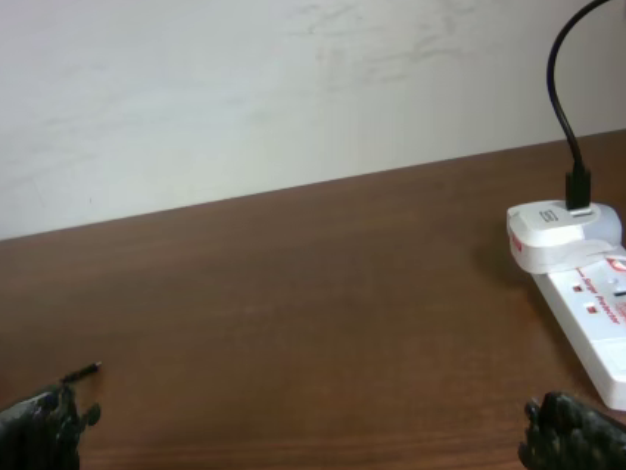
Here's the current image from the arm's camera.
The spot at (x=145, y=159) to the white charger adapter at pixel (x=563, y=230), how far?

It's about 19.7 inches.

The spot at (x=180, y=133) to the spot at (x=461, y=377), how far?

It's about 18.0 inches.

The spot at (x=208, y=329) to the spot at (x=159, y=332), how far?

It's about 1.8 inches.

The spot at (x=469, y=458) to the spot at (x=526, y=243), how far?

It's about 6.2 inches.

